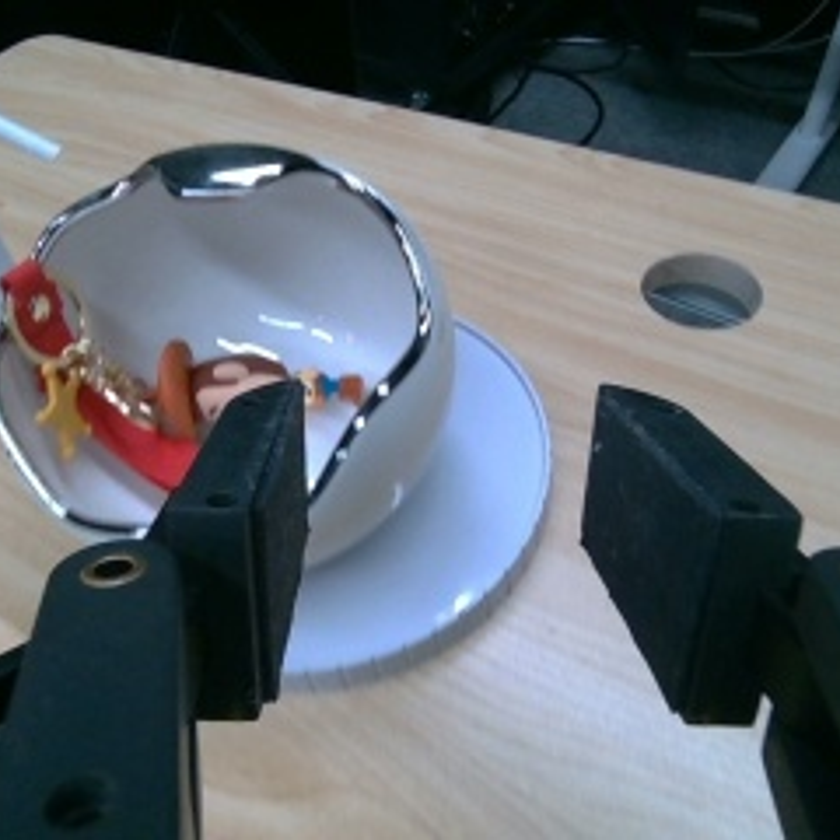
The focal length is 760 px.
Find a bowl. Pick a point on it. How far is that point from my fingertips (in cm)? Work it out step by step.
Where the fingertips would meet: pixel (447, 463), depth ~ 11.2 cm
Bowl: pixel (225, 274), depth ~ 26.8 cm
Ahead = object depth - fingertip depth = 26.8 - 11.2 = 15.6 cm
Right of the fingertips ~ -6.6 cm
Down from the fingertips ~ -5.7 cm
Total distance = sqrt(ahead**2 + right**2 + down**2) = sqrt(15.6**2 + (-6.6)**2 + (-5.7)**2) = 17.9 cm
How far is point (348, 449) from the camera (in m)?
0.187
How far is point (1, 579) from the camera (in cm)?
27.5
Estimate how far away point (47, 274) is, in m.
0.233
